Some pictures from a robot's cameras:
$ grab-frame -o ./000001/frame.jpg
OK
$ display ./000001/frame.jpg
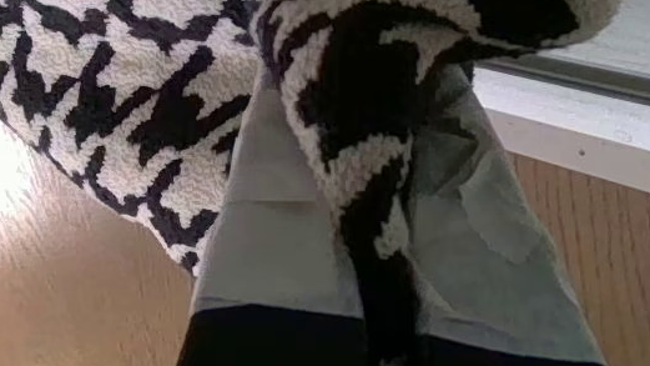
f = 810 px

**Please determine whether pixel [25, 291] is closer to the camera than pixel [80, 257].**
no

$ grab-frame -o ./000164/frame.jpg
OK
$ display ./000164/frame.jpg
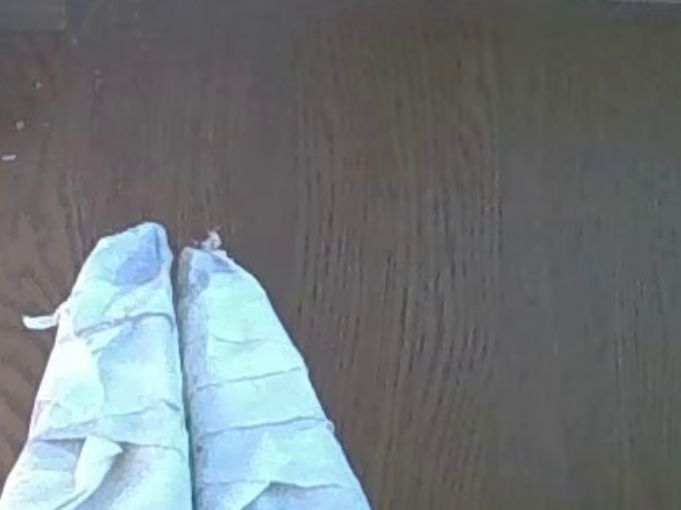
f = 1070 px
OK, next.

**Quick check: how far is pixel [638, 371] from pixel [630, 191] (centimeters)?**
Roughly 11.4 centimeters in a straight line.

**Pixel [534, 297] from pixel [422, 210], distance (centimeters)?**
Best guess: 8.7 centimeters.

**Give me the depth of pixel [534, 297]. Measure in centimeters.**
Somewhere near 71.4 centimeters.

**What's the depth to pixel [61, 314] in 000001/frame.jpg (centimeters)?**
I'd estimate 69.7 centimeters.

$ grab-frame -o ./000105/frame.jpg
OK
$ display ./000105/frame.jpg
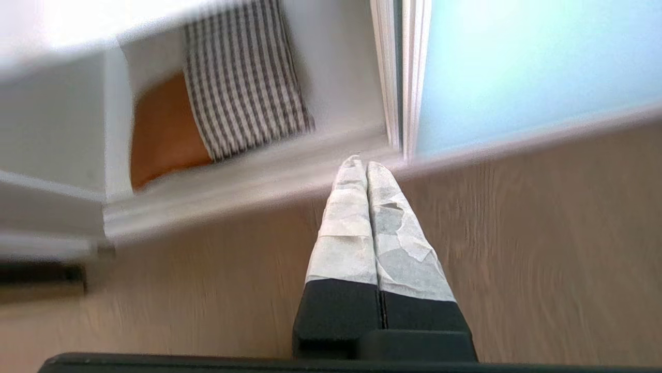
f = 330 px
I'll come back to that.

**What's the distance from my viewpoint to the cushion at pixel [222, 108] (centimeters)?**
The depth is 68.2 centimeters.

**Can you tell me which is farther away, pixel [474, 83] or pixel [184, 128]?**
That's pixel [184, 128].

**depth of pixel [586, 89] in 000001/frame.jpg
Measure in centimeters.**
Around 21.1 centimeters.

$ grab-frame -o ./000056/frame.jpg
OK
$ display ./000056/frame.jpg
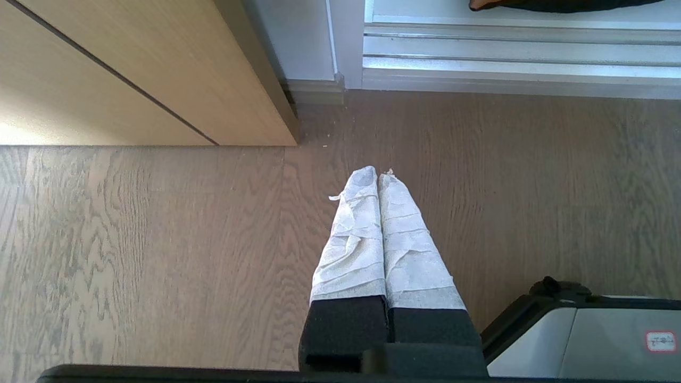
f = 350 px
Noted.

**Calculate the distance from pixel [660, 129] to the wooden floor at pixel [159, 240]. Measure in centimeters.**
Just about 99.2 centimeters.

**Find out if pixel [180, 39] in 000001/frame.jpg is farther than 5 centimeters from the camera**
yes

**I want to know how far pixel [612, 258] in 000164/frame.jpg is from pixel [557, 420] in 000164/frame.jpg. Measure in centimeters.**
It's about 10.9 centimeters.

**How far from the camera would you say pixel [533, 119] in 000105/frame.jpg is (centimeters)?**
The camera is 62.9 centimeters from pixel [533, 119] in 000105/frame.jpg.

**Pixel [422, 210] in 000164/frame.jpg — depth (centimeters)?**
About 70.8 centimeters.

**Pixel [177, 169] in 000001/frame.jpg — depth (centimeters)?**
Pixel [177, 169] in 000001/frame.jpg sits about 15.6 centimeters away.

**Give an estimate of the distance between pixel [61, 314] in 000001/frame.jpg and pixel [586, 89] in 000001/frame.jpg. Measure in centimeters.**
It comes to 58.4 centimeters.

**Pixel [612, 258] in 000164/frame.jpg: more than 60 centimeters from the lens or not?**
yes

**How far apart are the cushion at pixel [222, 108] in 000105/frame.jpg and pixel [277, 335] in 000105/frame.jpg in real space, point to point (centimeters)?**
It comes to 51.4 centimeters.

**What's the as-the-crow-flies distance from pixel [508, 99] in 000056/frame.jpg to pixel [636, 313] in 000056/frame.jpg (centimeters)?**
44.3 centimeters

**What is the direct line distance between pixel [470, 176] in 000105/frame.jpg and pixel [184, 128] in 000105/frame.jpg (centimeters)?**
I get 63.6 centimeters.

